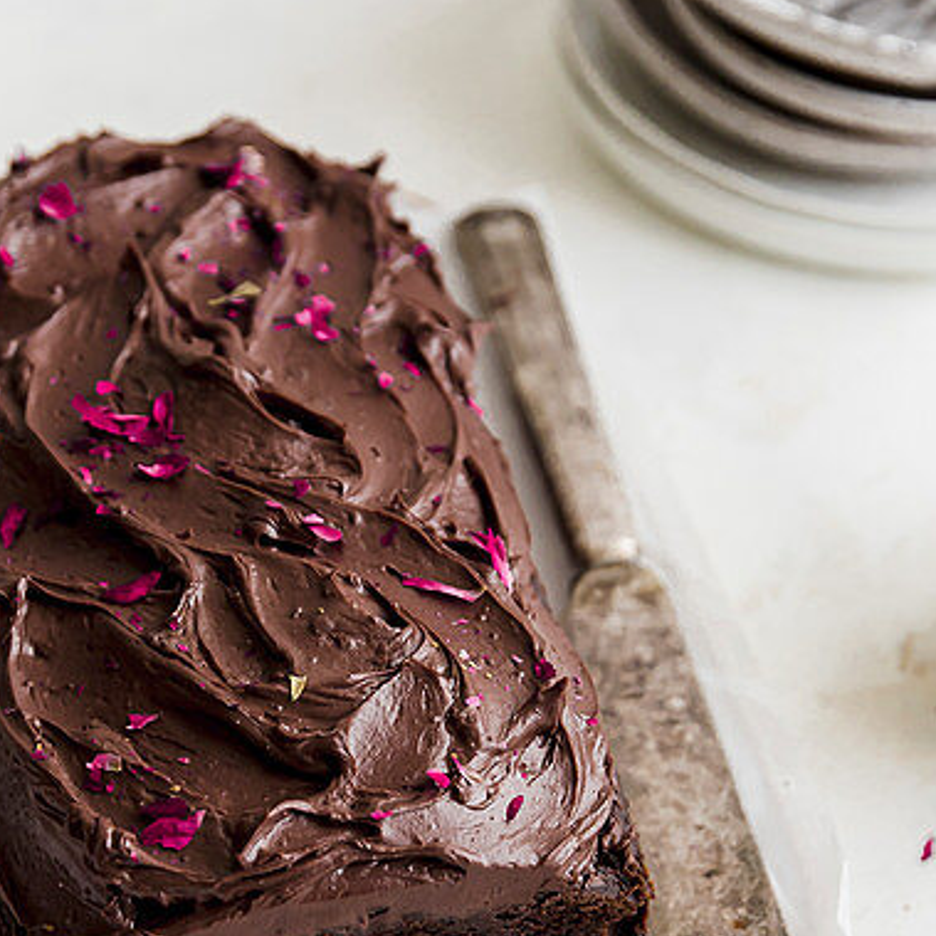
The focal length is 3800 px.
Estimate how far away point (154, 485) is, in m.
0.702
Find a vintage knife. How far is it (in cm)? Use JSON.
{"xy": [670, 752], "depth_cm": 72.3}
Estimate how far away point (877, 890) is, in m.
0.725
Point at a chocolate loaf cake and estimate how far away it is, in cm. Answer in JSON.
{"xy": [233, 628], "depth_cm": 67.6}
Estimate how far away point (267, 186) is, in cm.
76.4
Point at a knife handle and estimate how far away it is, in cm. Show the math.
Position in the image: (549, 376)
Opposite edges: (487, 206), (616, 561)
Apparent span = sqrt((616 - 487)**2 + (561 - 206)**2) = 378 px
Physical span ~ 7.9 cm
Distance from the camera = focal length * physical span / apparent span = 3800 * 7.9 / 378 = 79.4 cm
